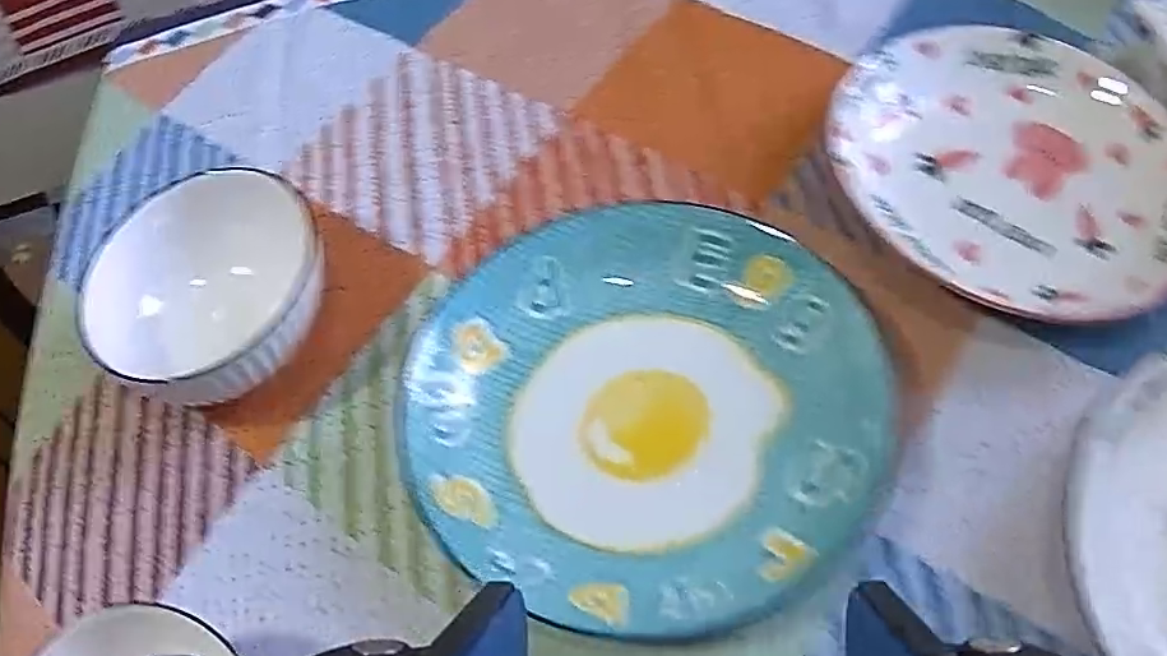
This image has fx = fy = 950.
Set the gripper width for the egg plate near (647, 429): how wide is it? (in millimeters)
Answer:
196 mm
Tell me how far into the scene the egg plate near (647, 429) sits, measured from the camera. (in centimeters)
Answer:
39.1 cm
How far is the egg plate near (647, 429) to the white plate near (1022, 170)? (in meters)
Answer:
0.240 m
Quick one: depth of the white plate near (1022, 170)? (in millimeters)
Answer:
461 mm
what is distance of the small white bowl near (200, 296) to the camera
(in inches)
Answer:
16.2 in
